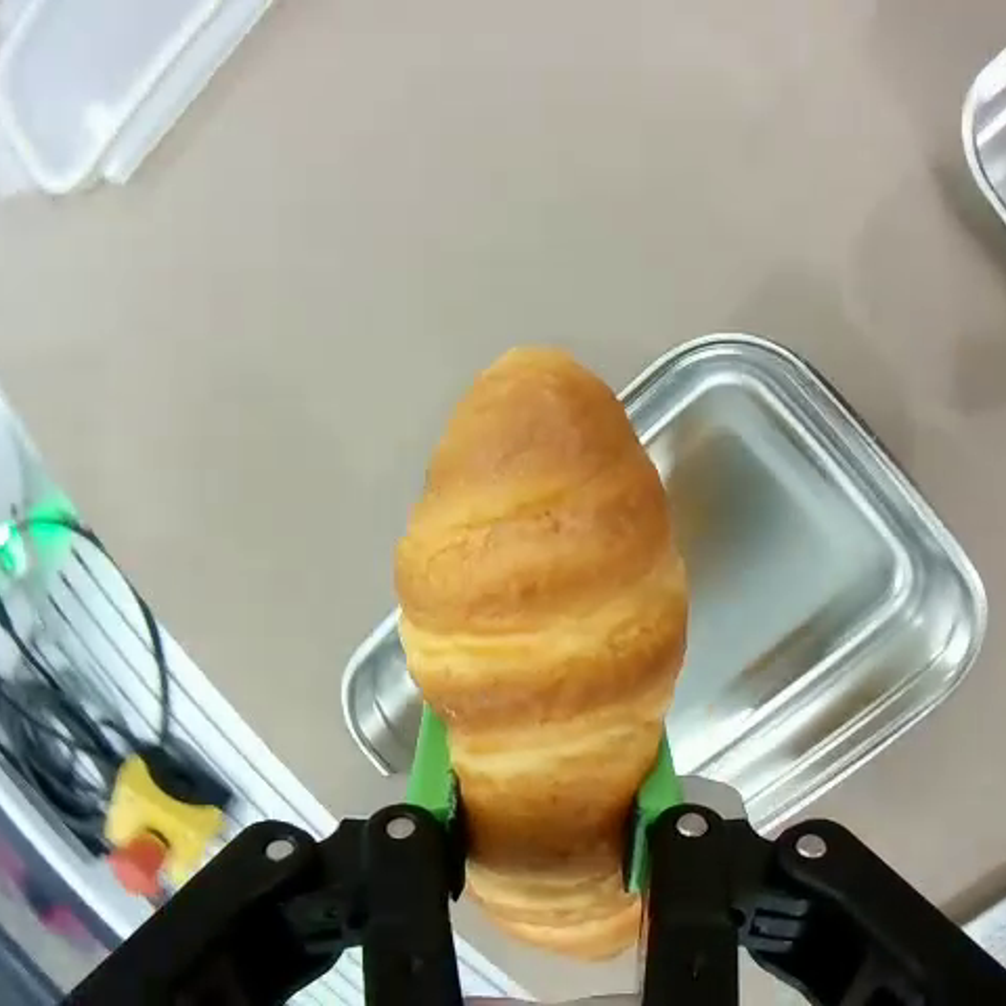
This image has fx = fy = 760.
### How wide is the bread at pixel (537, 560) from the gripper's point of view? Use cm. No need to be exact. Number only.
4

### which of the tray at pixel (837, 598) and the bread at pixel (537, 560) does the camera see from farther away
tray

